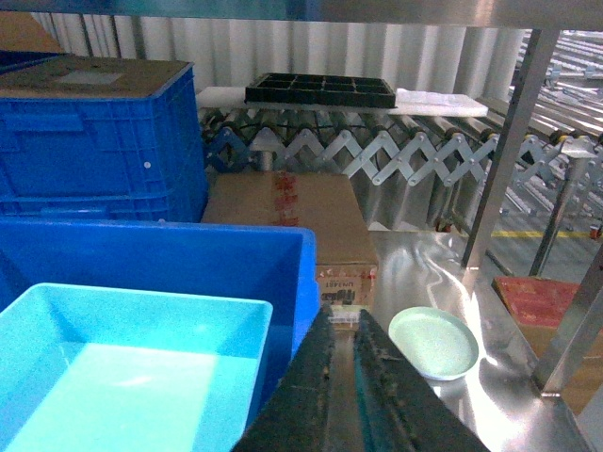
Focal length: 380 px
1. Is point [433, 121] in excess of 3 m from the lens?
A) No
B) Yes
A)
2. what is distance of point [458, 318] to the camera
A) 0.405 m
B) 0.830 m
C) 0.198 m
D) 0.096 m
B)
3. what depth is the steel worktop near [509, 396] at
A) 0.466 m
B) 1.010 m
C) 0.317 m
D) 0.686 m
D)
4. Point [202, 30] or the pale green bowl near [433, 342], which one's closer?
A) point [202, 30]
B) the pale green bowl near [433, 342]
B)
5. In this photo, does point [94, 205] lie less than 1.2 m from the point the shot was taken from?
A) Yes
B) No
A)
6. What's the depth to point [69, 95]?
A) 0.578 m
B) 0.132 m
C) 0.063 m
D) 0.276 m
A)
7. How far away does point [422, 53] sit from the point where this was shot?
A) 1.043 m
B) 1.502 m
B)
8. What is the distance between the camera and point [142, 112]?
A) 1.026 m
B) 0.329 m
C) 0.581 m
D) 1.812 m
C)
